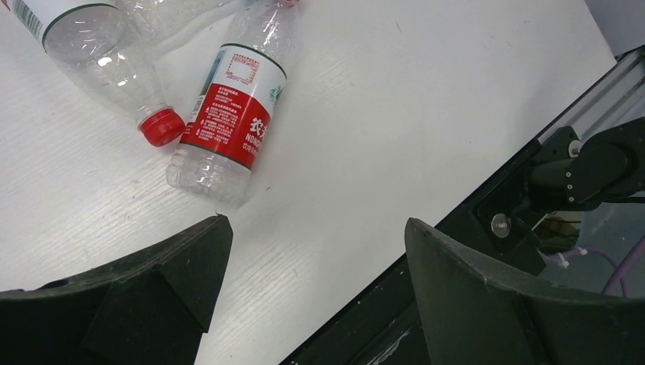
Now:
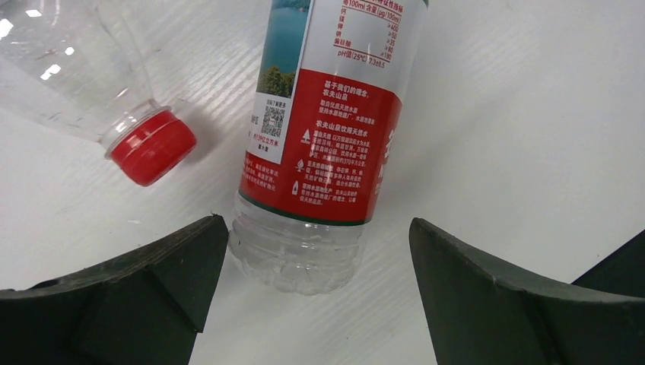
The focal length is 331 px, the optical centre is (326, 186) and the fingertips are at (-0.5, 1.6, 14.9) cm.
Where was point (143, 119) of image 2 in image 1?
[159, 110]
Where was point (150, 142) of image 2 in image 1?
[160, 121]
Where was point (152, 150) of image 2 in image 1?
[161, 126]
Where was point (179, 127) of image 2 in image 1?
[176, 116]
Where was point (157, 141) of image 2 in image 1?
[164, 121]
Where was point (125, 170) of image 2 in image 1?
[146, 135]
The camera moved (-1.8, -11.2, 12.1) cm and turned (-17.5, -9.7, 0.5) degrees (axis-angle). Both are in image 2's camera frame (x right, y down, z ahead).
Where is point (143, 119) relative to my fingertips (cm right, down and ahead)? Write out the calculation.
In image 1: (159, 110)
Lens distortion: small
Without the rotation = (159, 110) rotated by (17.5, 9.7, -0.5) degrees = (208, 3)
Parallax in y = 3 - 119 = -116 px
Pixels from centre = 3 - 186 = -183 px
Depth = (focal length × move down - pixels from centre × move ahead) / parallax = (331 × (-11.2) - (-183) × 12.1) / (-116) = (-3707.2 - (-2214.3)) / (-116) = -1492.9 / (-116) = 12.9 cm
Right of the camera = (x - centre x) × depth / focal length = (143 - 326) × 12.9 / 331 = -7.1 cm
Down from the camera = (y - centre y) × depth / focal length = (119 - 186) × 12.9 / 331 = -2.6 cm
Offset = (right, down, depth) - fingertips = (-7.1, -2.6, 12.9) - (-0.5, 1.6, 14.9) = (-6.6, -4.2, -2.0) cm
Would closing now pinch that exact spot? no
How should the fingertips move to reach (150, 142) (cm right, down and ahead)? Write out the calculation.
In image 1: (160, 121)
Lens distortion: small
Without the rotation = (160, 121) rotated by (17.5, 9.7, -0.5) degrees = (211, 16)
Parallax in y = 16 - 142 = -126 px
Pixels from centre = 16 - 186 = -170 px
Depth = (focal length × move down - pixels from centre × move ahead) / parallax = (331 × (-11.2) - (-170) × 12.1) / (-126) = (-3707.2 - (-2057)) / (-126) = -1650.2 / (-126) = 13.1 cm
Right of the camera = (x - centre x) × depth / focal length = (150 - 326) × 13.1 / 331 = -7.0 cm
Down from the camera = (y - centre y) × depth / focal length = (142 - 186) × 13.1 / 331 = -1.7 cm
Offset = (right, down, depth) - fingertips = (-7.0, -1.7, 13.1) - (-0.5, 1.6, 14.9) = (-6.5, -3.3, -1.8) cm
Would closing now pinch that exact spot? no
